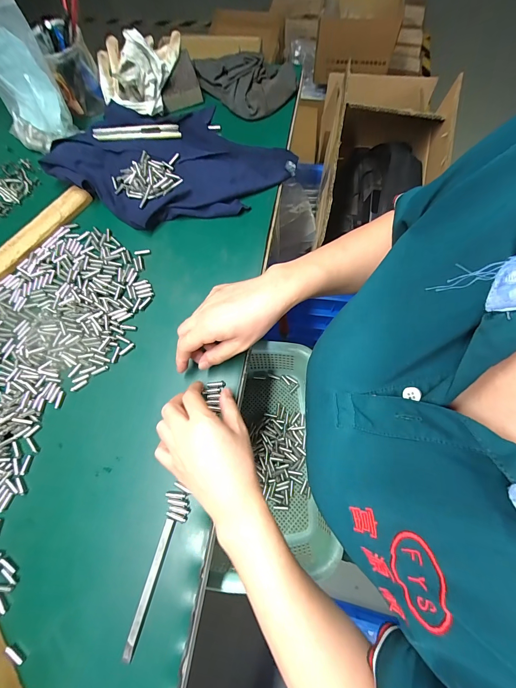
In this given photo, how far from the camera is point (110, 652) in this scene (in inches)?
11.52

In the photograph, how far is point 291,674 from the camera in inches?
9.18

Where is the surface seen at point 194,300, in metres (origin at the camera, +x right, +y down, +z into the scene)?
(-0.086, -0.059, 0.409)

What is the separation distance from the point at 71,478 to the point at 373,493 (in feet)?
1.07

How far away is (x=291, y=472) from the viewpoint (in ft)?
1.51

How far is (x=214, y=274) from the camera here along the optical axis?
0.41 meters

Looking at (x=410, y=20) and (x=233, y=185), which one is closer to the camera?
(x=233, y=185)

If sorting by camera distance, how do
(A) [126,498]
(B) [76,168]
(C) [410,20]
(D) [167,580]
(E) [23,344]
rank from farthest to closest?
(C) [410,20] > (B) [76,168] > (E) [23,344] > (A) [126,498] > (D) [167,580]

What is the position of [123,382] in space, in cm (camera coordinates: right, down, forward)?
(-16.5, 4.8, 37.3)

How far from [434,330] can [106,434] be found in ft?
1.15

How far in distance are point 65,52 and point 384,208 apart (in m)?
0.60

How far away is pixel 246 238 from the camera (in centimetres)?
42.3

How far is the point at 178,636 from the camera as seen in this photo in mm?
285

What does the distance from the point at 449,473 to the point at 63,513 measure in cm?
37.4

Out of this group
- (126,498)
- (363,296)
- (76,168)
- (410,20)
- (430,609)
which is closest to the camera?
(430,609)

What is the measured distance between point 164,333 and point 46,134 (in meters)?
0.40

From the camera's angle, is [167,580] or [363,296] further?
[167,580]

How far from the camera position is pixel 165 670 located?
0.28 meters

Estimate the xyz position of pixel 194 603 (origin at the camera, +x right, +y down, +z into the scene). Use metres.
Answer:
(-0.062, 0.252, 0.294)

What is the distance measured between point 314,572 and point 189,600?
0.15 m

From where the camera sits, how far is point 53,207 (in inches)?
17.36

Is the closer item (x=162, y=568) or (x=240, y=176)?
(x=162, y=568)

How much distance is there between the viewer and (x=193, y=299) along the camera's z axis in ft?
1.34
